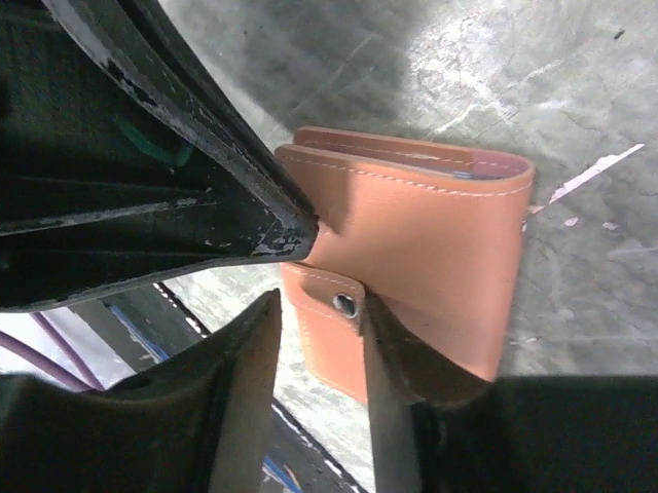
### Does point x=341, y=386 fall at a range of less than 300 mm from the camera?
yes

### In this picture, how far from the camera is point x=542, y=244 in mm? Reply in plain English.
That's 127 mm.

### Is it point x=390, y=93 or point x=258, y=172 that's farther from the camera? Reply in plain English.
I think point x=390, y=93.

